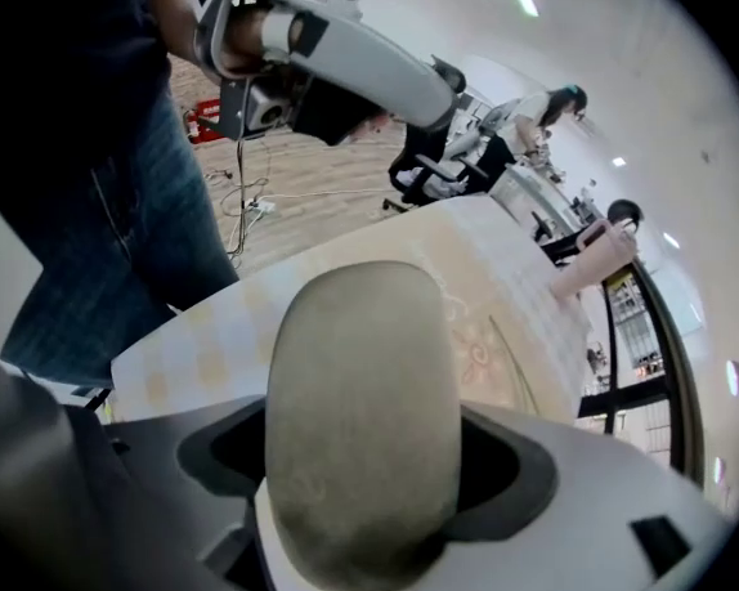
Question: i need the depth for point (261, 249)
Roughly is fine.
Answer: 1.00 metres

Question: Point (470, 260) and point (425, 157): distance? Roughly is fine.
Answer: 0.77 metres

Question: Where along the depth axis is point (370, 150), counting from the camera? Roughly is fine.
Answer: 1.82 metres

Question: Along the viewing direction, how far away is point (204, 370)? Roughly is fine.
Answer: 0.16 metres

